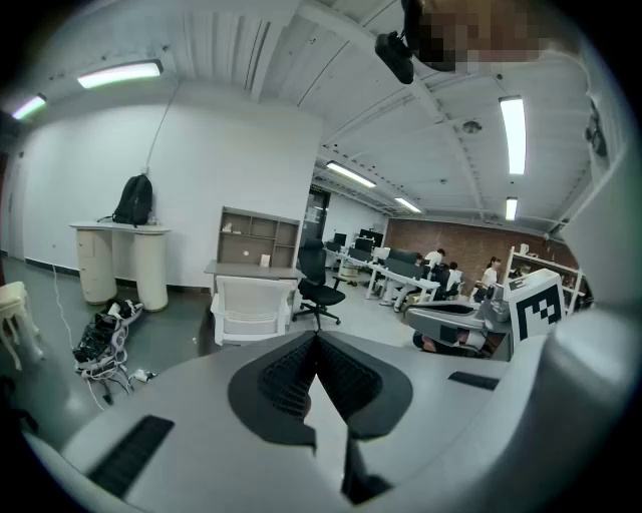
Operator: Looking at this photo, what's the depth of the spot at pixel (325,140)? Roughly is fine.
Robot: ~2.4 metres
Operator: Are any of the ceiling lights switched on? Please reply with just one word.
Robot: Yes
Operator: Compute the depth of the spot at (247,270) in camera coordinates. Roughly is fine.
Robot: ~1.5 metres
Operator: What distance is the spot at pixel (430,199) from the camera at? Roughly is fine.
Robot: ~4.0 metres
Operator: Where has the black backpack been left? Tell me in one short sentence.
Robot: The black backpack is on top of the white desk against the wall.
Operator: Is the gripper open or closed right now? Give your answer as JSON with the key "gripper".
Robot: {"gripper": "closed"}
